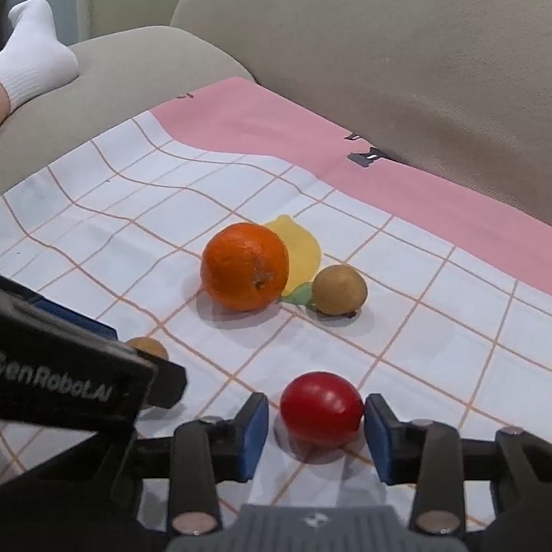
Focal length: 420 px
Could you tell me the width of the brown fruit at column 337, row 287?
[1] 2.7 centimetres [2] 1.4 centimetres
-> [1] 2.7 centimetres
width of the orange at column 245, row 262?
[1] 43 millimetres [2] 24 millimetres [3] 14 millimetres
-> [1] 43 millimetres
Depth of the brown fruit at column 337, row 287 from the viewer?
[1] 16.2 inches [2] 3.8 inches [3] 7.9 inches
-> [3] 7.9 inches
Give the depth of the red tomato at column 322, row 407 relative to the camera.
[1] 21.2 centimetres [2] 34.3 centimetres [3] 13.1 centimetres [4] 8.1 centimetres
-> [3] 13.1 centimetres
